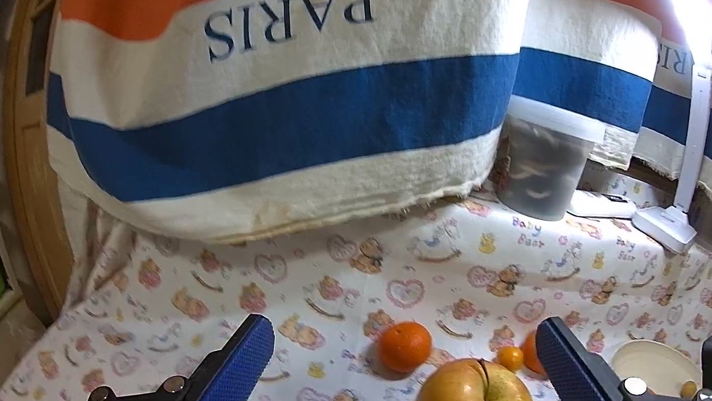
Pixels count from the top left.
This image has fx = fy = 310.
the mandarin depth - 0.258 m.
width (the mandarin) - 0.052 m.
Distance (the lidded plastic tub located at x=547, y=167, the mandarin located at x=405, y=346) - 0.204 m.
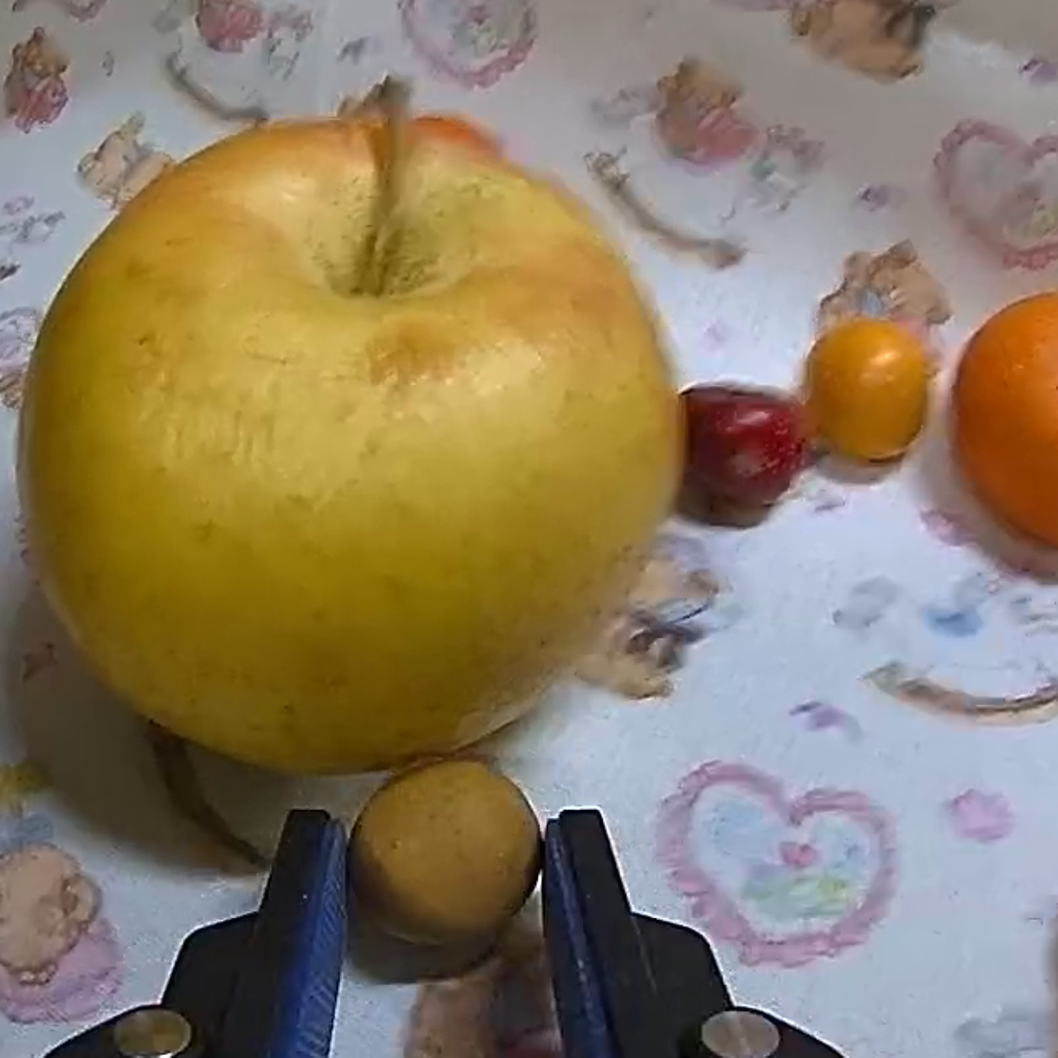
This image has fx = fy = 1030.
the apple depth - 0.101 m.
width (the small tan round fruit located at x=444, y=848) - 0.023 m.
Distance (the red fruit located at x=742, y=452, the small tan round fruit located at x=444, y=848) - 0.092 m.
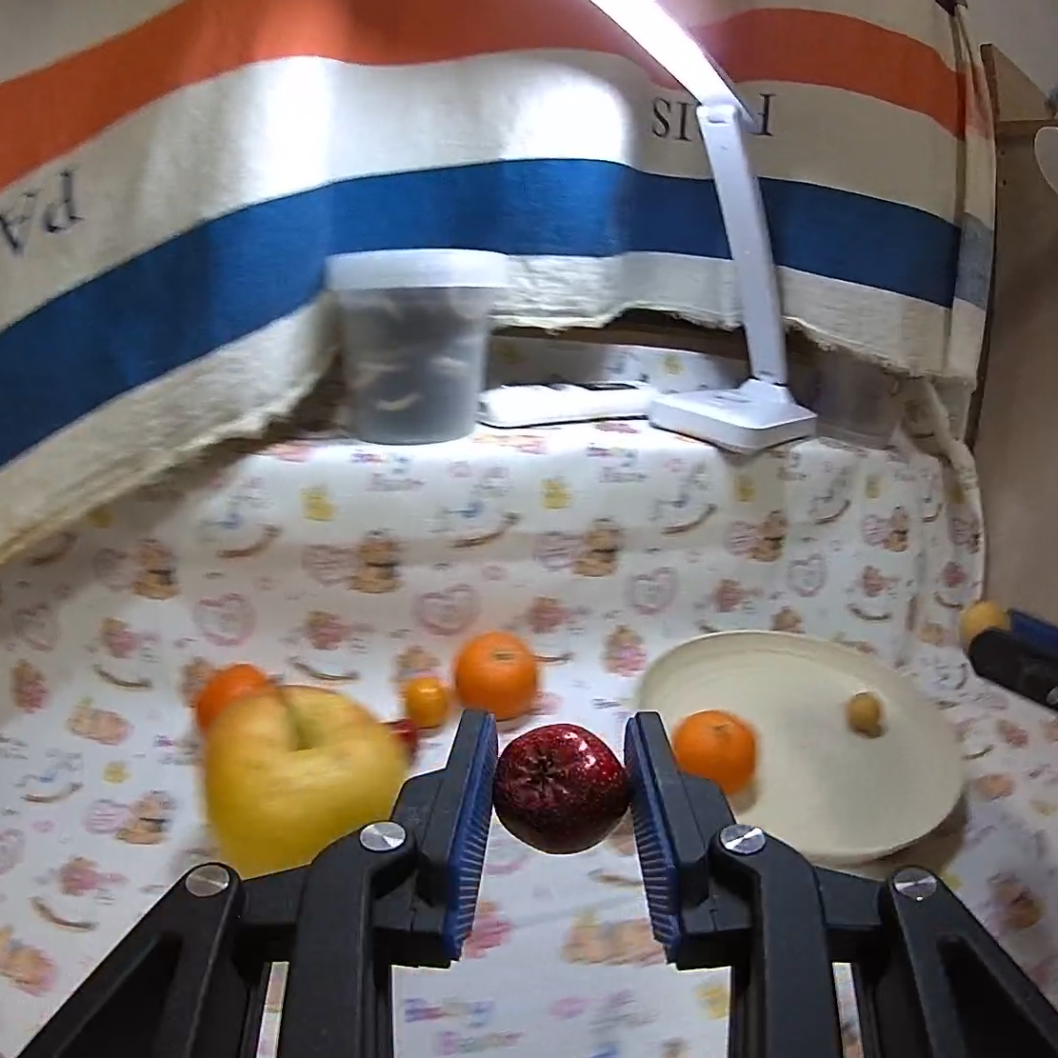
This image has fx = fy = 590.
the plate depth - 0.261 m.
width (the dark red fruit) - 0.027 m.
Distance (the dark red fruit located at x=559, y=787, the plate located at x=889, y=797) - 0.252 m.
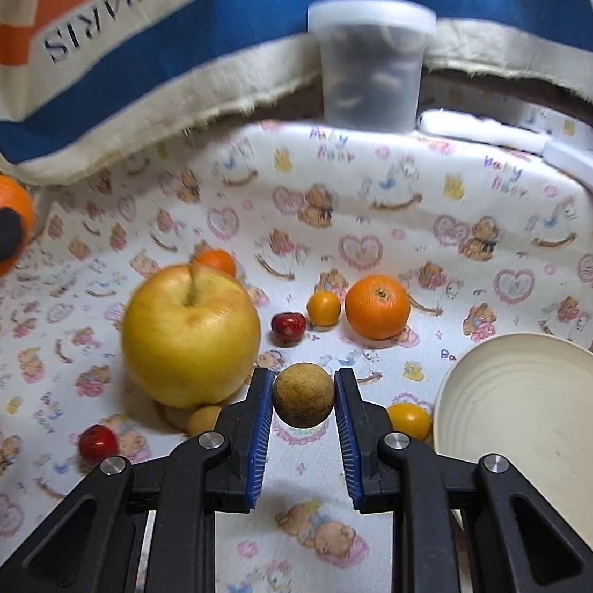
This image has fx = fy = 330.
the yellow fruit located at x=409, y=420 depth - 0.165 m.
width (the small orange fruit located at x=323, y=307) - 0.027 m.
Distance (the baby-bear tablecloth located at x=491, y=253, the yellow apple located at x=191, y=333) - 0.220 m.
